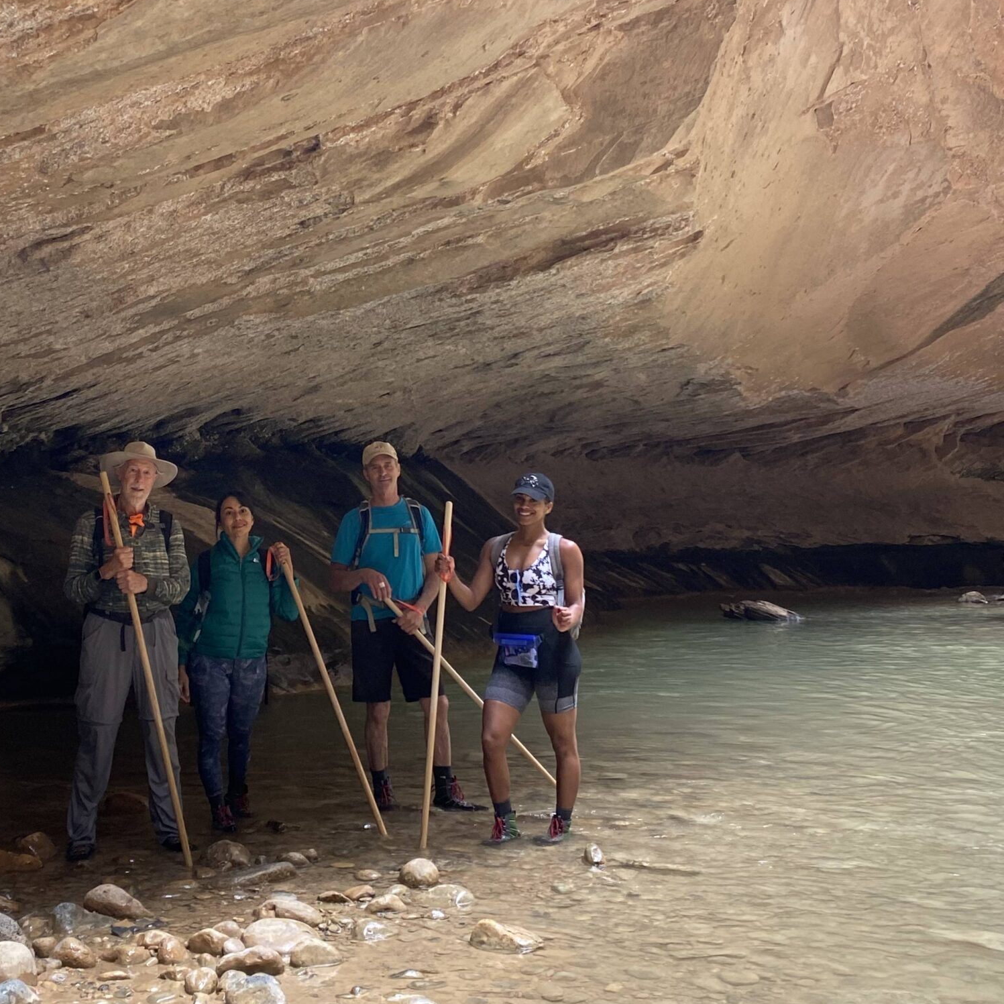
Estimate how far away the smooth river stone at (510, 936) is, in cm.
423.4
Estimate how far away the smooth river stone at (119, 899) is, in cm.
468.8
